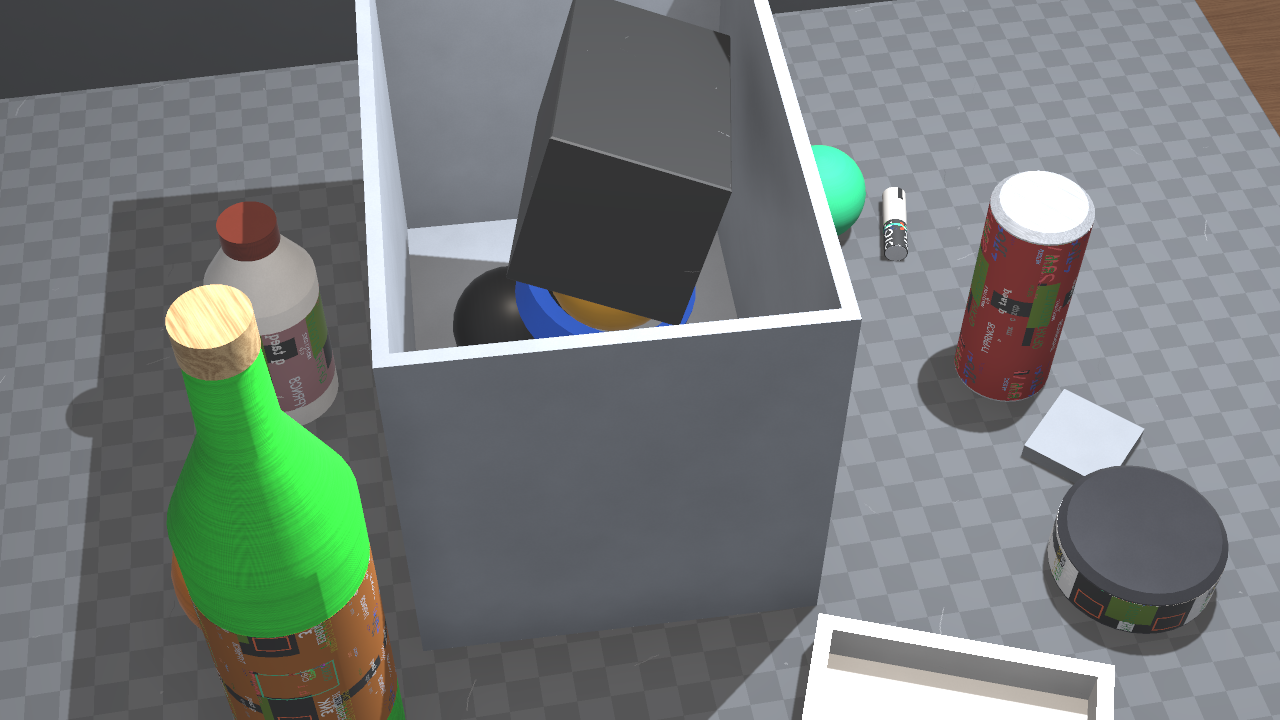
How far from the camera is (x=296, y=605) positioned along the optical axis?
0.670 meters

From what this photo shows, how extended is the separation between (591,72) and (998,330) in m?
0.270

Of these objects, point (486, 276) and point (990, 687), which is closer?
point (990, 687)

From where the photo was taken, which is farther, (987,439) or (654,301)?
(987,439)

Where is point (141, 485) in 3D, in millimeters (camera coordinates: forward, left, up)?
(915, 267, -67)

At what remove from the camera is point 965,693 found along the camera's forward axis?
2.735 feet

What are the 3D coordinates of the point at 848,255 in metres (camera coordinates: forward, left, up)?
(1.028, -0.126, 0.063)

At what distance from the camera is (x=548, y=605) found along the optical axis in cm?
83.4

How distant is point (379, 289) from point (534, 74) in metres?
0.284

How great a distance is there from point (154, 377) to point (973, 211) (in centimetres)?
49.9

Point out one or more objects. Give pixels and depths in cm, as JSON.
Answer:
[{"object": "tile", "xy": [1081, 438], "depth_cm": 92.7}]

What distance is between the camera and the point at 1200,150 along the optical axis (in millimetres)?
1089

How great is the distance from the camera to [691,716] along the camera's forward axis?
82.8 cm

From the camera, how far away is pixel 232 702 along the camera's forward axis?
0.748m

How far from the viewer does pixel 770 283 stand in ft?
2.851

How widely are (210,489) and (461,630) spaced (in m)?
0.231

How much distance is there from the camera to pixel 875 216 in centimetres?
104.9

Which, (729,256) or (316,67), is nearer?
(729,256)
